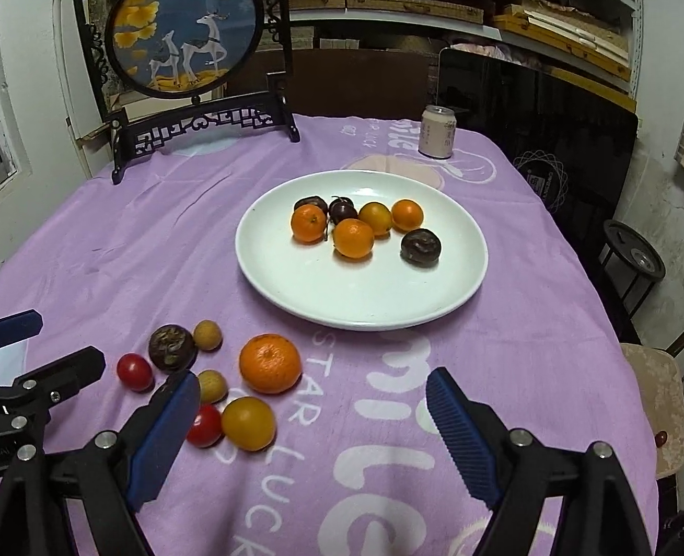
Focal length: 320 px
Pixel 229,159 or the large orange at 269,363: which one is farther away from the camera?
pixel 229,159
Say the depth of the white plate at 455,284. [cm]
roughly 29.0cm
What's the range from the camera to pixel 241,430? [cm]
roughly 17.8cm
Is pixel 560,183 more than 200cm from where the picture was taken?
no
